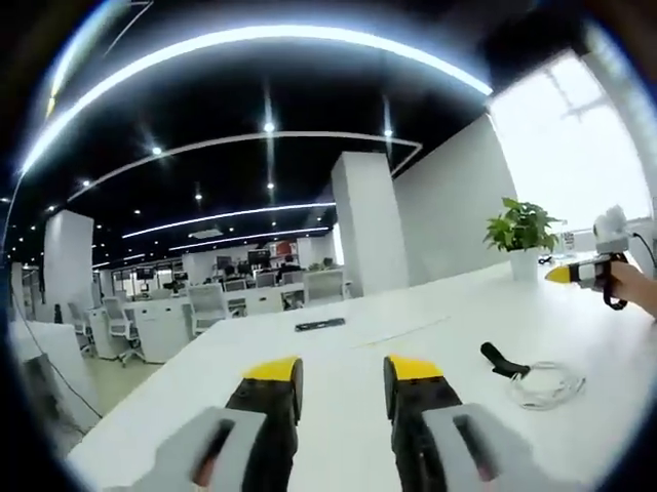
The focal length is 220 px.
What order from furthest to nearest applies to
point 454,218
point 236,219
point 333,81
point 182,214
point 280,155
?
point 236,219 > point 182,214 > point 280,155 > point 454,218 > point 333,81

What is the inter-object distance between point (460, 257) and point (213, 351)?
2736mm

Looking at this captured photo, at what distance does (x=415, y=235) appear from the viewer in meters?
3.32

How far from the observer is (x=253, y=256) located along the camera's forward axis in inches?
178.78

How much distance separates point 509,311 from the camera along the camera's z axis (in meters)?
0.40

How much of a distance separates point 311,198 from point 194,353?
178.99 inches

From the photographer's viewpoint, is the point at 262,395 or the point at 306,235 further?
the point at 306,235

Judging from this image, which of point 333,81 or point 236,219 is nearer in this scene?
point 333,81

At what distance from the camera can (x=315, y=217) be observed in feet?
18.37

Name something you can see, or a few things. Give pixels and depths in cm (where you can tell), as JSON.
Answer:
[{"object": "black Velcro strap", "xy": [497, 358], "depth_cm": 22.3}, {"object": "coiled white earphones", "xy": [546, 385]}]

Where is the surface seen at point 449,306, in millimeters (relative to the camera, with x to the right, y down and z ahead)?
(335, 147, 587)

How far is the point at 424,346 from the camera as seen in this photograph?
0.36m

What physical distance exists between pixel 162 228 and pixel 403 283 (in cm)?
536.0

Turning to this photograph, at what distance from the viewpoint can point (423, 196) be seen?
9.882 ft

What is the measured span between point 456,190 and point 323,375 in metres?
2.76

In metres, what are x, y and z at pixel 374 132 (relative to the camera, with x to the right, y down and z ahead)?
(0.498, -1.776, 2.657)

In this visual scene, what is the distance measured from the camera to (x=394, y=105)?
2119 millimetres

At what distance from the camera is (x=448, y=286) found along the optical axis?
93.3 centimetres
